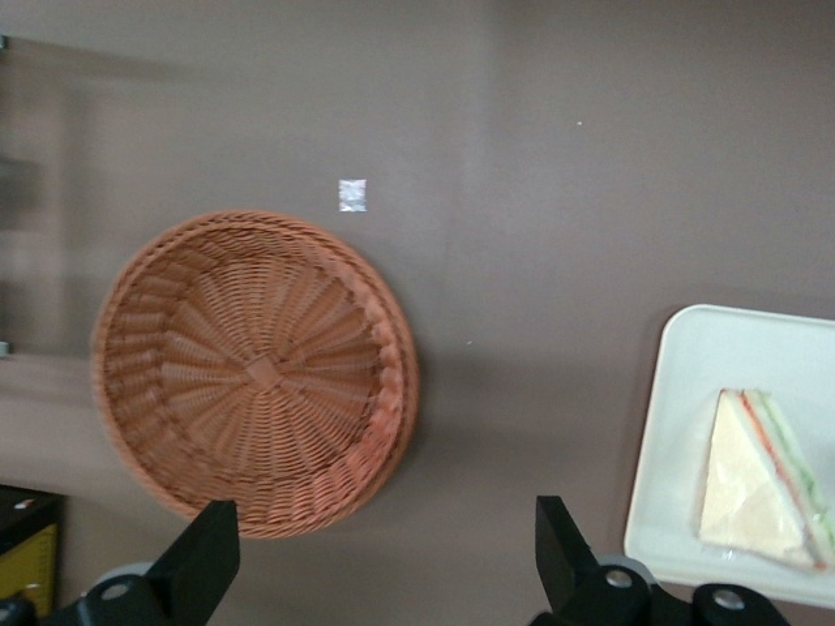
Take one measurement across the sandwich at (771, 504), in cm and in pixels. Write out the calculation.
True size ≈ 13.8 cm
Edges: (764, 557), (783, 416)
Size in pixels = √((783 − 764)² + (557 − 416)²) = 142 px
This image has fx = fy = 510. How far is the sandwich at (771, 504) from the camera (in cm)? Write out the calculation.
Distance = focal length × true size ÷ size in pixels = 510 × 13.8 ÷ 142 = 49.6 cm
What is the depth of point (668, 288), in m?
0.460
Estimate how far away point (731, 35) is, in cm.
43.6
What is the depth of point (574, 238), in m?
0.462
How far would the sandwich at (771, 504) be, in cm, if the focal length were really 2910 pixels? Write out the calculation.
Distance = focal length × true size ÷ size in pixels = 2910 × 13.8 ÷ 142 = 282.8 cm
